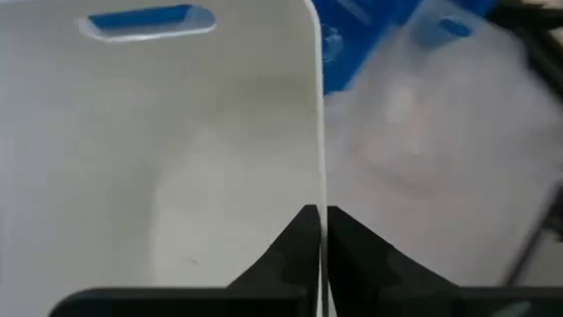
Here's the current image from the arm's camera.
1. what is distance of the spot at pixel <131, 65> to the camera
(Unit: centimetres) Roughly is fine. Just the number.
18
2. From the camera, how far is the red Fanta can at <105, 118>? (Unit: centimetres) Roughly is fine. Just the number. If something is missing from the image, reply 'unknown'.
unknown
3. Along the viewing direction, how far away is the opaque white basket at <149, 159>? (Unit: centimetres) Roughly is fine. Just the number. If something is missing from the image, reply 'unknown'.
20
